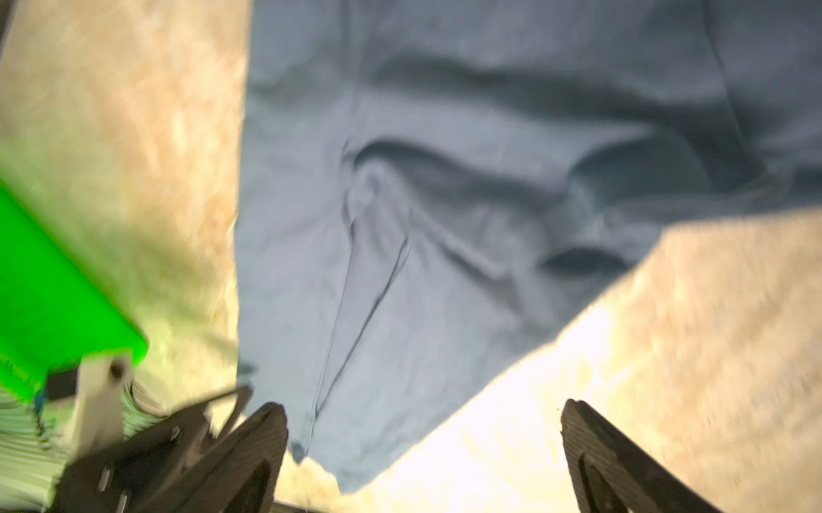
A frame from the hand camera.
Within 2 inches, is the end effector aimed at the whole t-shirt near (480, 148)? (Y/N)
N
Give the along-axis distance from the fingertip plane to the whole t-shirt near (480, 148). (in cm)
It's 10.0 centimetres.
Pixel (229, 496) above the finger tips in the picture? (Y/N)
N.
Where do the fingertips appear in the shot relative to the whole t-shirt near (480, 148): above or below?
The fingertips appear below the whole t-shirt near (480, 148) in the shot.
